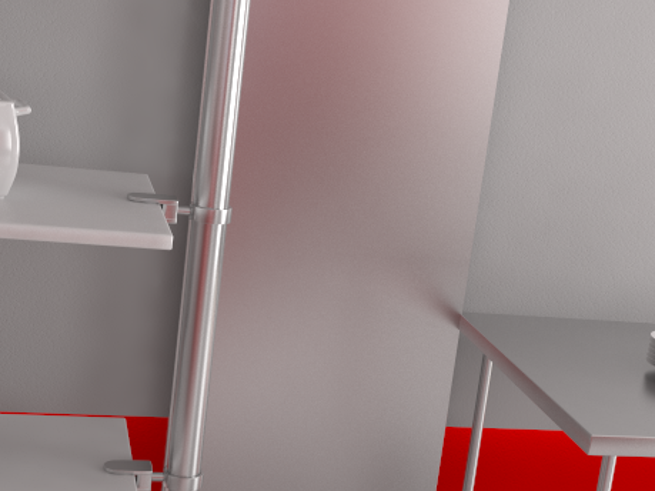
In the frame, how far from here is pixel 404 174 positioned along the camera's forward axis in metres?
2.60

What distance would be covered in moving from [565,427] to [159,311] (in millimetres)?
916

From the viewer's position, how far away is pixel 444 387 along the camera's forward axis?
2727mm

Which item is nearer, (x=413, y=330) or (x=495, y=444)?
(x=413, y=330)

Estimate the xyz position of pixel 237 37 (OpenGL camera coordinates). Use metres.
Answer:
(-0.15, 0.36, -2.19)

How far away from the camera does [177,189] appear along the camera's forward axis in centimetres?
258

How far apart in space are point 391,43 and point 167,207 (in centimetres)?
60

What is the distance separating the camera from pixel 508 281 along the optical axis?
9.11 ft

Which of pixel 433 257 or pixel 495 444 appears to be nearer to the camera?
pixel 433 257

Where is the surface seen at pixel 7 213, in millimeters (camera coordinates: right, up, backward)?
(-501, 50, -2012)

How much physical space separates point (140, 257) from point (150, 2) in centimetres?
51

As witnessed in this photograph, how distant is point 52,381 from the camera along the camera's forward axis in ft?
8.58

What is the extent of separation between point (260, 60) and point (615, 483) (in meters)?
1.57

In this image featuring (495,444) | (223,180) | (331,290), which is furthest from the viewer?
(495,444)

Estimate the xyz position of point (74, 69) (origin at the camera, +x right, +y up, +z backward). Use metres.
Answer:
(-0.49, 0.34, -2.48)

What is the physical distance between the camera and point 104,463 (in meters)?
2.36

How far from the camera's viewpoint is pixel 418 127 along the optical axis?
8.46 feet

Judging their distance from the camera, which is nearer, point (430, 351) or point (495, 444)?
point (430, 351)

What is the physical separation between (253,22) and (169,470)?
0.87 meters

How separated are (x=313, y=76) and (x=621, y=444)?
0.95 m

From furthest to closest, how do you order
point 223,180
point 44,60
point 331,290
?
point 331,290, point 44,60, point 223,180

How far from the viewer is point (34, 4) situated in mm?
2438

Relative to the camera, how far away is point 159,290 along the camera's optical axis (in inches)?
103
